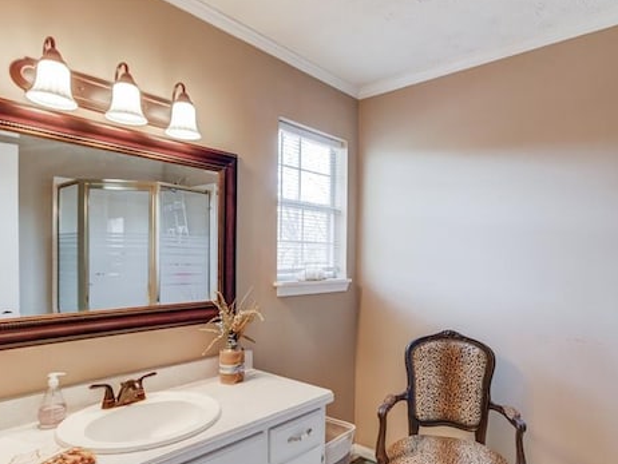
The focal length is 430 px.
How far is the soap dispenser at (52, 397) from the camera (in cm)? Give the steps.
Edge pixels: (52, 372), (52, 428)
Physical size ≈ 19.4 cm
Size in pixels = 428 - 372 = 56 px
Depth = focal length × physical size / size in pixels = 430 × 19.4 / 56 = 149.0 cm
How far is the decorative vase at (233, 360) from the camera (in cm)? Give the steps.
Edge pixels: (231, 336), (231, 384)
Physical size ≈ 21.8 cm
Size in pixels = 384 - 336 = 48 px
Depth = focal length × physical size / size in pixels = 430 × 21.8 / 48 = 195.3 cm
